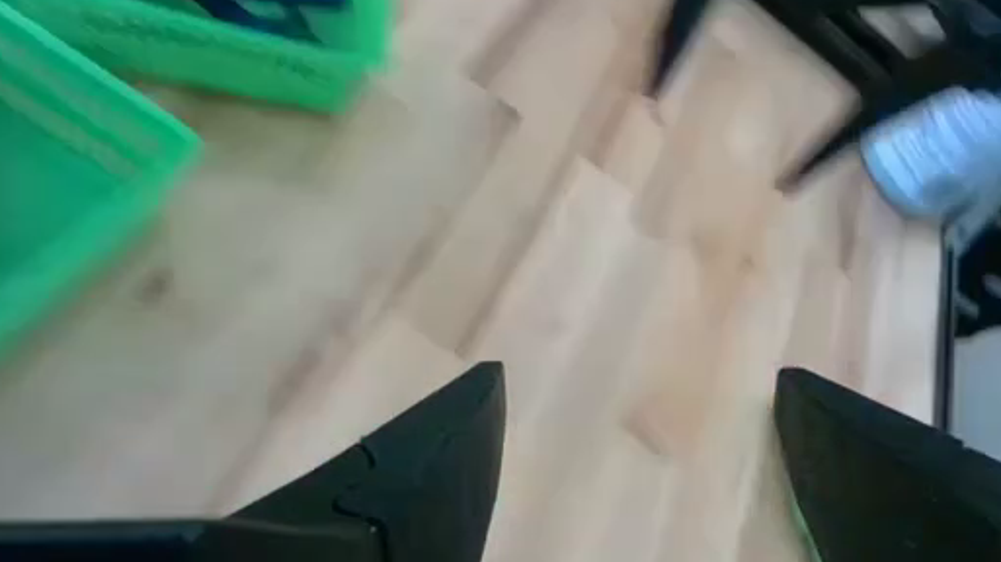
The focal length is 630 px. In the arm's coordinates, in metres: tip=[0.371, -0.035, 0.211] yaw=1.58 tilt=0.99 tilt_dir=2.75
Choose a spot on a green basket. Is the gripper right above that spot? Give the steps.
Green basket: at (75, 155)
Where the gripper would land: (367, 539)
Offset right in the image: about -0.143 m
Offset up in the image: about 0.135 m
Image right, in the arm's axes = (cos(yaw), sin(yaw)) = (cos(1.58), sin(1.58)) = (-0.009, 1.000)
Image up, in the arm's axes = (-sin(yaw), cos(yaw)) = (-1.000, -0.009)
Move = offset right * image right + offset up * image up = -0.143 * (-0.009, 1.000) + 0.135 * (-1.000, -0.009) = (-0.134, -0.144) m
New position = tip + move = (0.371, -0.035) + (-0.134, -0.144) = (0.237, -0.179) m
Distance to move = sqrt((-0.134)^2 + (-0.144)^2) = 0.197 m
Lined up (within 0.02 m)? 0.197 >= 0.02, so no
